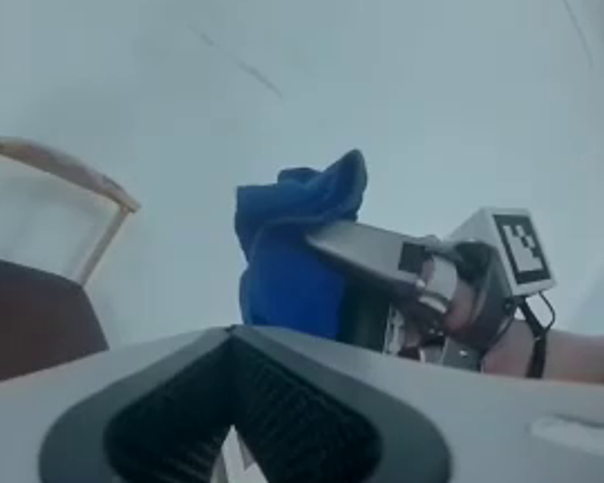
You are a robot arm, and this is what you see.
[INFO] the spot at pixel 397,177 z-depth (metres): 1.037
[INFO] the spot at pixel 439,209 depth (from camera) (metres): 1.166
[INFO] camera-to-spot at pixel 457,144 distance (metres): 1.084
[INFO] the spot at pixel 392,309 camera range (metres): 0.259
